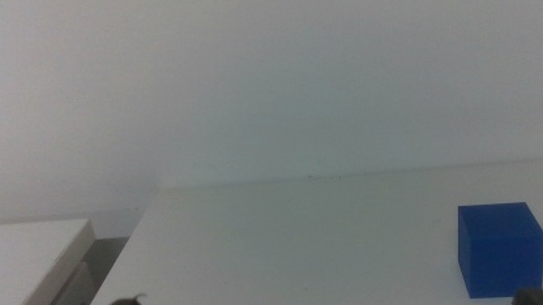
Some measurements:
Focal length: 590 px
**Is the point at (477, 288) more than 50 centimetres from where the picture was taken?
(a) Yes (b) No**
(b)

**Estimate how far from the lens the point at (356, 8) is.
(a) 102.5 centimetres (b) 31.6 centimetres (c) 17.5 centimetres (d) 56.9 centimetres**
(d)

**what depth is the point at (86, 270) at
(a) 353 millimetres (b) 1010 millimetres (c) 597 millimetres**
(c)

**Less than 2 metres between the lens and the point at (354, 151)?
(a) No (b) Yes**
(b)

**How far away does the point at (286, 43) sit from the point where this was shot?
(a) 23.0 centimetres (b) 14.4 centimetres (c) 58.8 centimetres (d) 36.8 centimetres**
(c)

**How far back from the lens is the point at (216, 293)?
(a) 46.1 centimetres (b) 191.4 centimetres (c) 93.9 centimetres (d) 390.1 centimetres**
(a)

